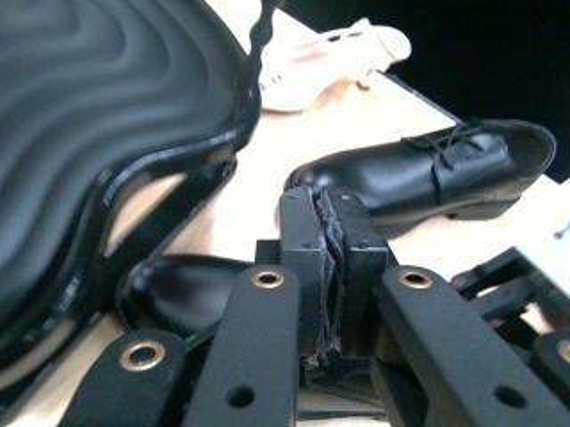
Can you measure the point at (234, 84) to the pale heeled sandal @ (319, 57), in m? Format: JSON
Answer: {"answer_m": 0.221}
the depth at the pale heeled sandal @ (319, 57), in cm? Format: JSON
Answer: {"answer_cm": 45.9}
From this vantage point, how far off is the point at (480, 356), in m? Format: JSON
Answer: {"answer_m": 0.055}
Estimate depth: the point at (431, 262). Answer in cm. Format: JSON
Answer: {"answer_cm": 38.8}
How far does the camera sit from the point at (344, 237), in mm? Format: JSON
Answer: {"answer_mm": 85}
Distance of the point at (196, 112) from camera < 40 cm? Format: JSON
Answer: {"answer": true}
